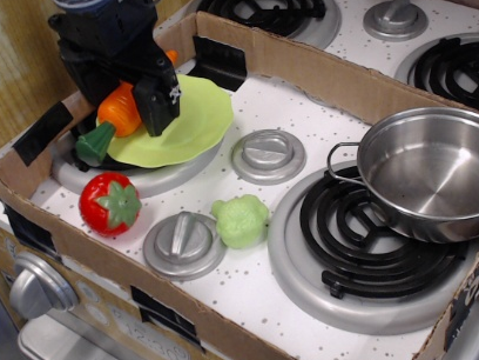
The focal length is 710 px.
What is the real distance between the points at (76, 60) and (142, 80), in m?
0.058
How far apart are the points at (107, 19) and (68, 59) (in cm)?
6.2
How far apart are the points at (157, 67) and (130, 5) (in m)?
0.042
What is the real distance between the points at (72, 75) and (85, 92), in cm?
1.5
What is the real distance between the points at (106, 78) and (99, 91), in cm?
1.0
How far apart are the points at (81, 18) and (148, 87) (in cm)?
5.6
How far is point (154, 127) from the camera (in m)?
0.467
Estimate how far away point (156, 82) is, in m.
0.442
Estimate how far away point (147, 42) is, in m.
0.444
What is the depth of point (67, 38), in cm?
45.9
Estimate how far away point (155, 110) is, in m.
0.453
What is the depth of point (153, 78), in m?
0.440
